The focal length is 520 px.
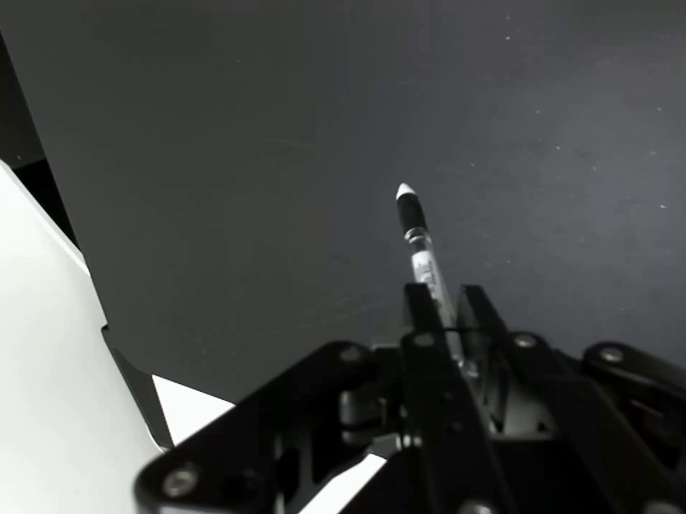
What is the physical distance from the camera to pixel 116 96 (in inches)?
23.05

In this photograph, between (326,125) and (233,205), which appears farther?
(233,205)

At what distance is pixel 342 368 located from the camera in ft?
0.37

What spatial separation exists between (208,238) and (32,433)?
87.3 centimetres

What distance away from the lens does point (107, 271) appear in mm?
769

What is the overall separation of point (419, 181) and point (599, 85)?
0.16 metres

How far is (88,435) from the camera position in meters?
1.29

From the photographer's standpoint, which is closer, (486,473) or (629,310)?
(486,473)

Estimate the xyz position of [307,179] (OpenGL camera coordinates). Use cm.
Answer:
(-3.5, 7.7, -51.8)

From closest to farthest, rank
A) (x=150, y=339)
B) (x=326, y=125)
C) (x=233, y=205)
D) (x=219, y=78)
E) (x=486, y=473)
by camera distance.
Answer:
(x=486, y=473)
(x=326, y=125)
(x=219, y=78)
(x=233, y=205)
(x=150, y=339)

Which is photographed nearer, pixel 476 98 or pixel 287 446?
pixel 287 446

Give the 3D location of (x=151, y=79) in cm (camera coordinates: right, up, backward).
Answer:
(-19.9, 18.5, -55.0)

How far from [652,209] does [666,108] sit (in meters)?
0.07

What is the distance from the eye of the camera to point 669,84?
0.34m

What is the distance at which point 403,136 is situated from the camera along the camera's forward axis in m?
0.45

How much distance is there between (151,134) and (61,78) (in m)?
0.14

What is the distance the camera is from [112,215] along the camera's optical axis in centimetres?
69.9

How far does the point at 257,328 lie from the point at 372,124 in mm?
325

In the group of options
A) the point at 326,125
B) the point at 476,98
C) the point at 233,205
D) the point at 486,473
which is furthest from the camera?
the point at 233,205

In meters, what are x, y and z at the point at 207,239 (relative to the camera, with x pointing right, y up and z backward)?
(-0.162, 0.021, -0.632)

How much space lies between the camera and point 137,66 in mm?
550

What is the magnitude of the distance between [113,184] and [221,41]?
0.27 meters

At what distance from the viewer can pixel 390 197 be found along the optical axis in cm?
48.2
